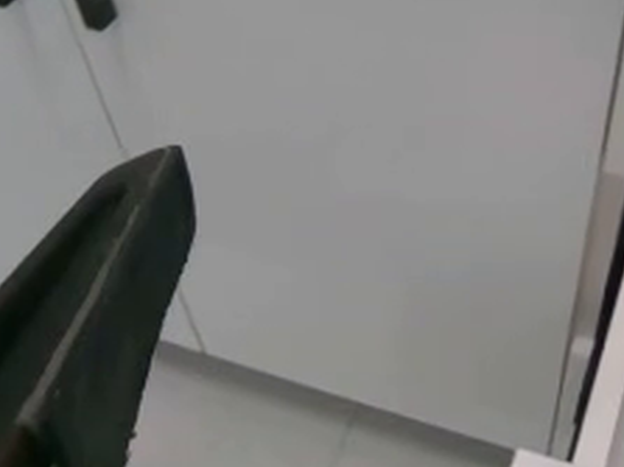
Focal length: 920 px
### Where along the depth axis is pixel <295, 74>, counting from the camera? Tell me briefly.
I'd estimate 0.596 m.

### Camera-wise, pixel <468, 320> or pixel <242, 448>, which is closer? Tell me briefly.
The closer one is pixel <468, 320>.

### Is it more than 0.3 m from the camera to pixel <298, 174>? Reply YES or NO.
YES.

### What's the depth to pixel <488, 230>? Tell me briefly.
It's about 0.643 m away.

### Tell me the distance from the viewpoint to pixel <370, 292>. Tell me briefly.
0.766 m or so.

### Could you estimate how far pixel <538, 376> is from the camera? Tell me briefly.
Somewhere near 0.764 m.

